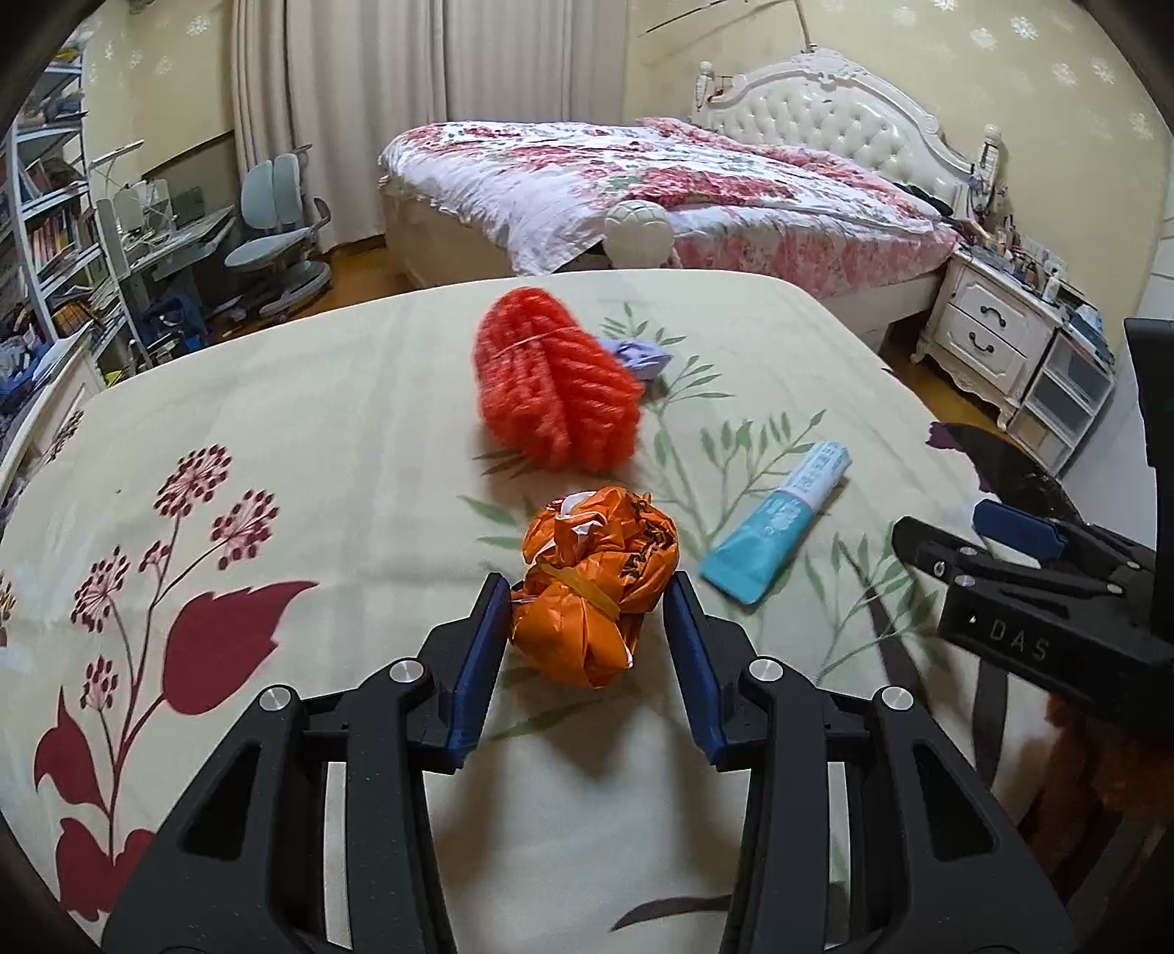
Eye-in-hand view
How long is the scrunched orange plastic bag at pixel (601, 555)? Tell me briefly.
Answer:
Maybe 5.1 cm.
